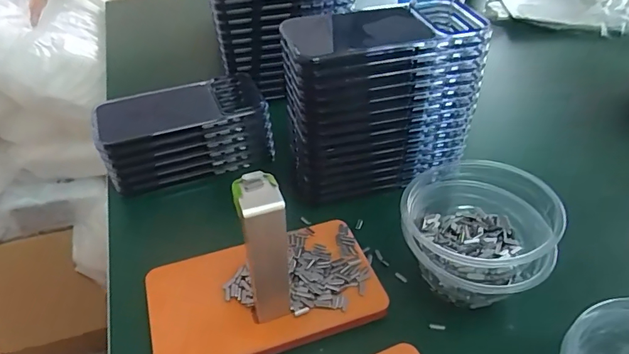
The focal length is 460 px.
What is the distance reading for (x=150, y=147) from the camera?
43.6 cm

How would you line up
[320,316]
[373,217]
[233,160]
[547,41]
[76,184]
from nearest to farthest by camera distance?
[320,316], [373,217], [233,160], [547,41], [76,184]

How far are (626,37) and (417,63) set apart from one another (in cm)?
50.8

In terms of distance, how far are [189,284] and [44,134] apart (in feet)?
1.664

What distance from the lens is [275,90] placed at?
1.833 ft

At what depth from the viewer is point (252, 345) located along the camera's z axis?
32.0cm

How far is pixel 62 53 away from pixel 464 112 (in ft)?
1.818

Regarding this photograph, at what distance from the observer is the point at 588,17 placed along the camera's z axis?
0.700 m

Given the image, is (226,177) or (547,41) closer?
(226,177)

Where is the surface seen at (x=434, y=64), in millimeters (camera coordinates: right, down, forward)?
(95, -89, 363)

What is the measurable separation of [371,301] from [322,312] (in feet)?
0.126

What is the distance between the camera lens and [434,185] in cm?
37.7

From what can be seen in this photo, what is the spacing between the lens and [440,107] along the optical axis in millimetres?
396

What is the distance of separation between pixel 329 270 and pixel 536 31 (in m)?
0.557

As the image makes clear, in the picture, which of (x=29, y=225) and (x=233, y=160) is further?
(x=29, y=225)

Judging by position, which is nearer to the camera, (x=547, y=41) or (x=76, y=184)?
(x=547, y=41)

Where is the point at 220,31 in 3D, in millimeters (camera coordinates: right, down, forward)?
(-104, -159, 502)

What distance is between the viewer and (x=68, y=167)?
30.11 inches

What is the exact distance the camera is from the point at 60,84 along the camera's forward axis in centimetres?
64.2

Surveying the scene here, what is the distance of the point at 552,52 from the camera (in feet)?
2.333

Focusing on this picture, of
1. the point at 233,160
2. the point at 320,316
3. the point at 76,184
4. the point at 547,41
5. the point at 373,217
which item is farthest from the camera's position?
the point at 76,184

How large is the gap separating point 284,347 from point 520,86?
633 millimetres

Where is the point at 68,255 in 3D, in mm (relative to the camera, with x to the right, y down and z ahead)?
(-446, 143, 831)
